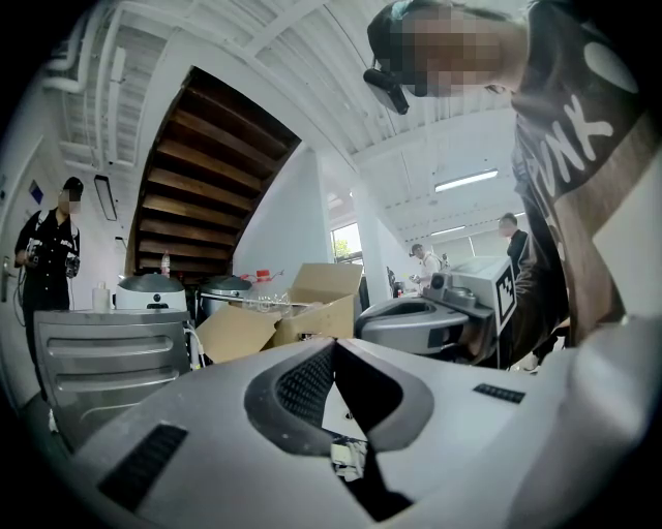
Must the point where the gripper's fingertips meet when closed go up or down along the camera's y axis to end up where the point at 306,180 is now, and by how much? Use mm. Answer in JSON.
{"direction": "up", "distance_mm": 935}

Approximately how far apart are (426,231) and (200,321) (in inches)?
229.31

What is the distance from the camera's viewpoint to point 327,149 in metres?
1.50

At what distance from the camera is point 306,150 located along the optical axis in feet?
5.18

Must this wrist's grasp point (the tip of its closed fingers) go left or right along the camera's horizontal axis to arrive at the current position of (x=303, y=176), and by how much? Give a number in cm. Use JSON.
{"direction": "left", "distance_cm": 32.4}

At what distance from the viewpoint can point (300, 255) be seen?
4.852ft

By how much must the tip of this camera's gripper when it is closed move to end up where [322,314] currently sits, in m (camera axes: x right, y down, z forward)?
(-0.057, 0.187, 0.602)

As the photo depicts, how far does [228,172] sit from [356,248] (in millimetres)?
3246

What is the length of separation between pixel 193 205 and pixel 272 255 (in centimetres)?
108.4

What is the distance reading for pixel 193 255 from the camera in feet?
5.38

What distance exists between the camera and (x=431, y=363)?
0.06 meters

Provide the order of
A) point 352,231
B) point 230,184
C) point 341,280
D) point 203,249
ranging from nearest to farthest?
point 341,280, point 230,184, point 203,249, point 352,231

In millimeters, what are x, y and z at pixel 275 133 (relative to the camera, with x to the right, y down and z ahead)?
(-599, -1368, 1305)

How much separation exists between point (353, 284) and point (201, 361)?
923 mm

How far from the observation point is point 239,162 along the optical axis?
133.0 centimetres

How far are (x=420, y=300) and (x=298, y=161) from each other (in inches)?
78.02

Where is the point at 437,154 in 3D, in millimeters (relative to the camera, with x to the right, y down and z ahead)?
(1582, -1664, 1821)

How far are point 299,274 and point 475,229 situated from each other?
6.65 metres

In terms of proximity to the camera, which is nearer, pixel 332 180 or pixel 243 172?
pixel 243 172

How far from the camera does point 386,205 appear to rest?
131.97 inches

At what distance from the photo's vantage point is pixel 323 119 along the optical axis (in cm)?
132.7

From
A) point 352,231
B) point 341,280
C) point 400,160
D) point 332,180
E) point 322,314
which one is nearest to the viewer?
point 322,314

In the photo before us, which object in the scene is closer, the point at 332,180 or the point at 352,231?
the point at 332,180

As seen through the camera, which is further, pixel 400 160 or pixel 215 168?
pixel 400 160

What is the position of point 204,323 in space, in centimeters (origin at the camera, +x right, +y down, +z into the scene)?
(-65.3, 30.8, 63.3)

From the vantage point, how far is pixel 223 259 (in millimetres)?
2019

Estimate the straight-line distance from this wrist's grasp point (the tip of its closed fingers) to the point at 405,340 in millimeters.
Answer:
58
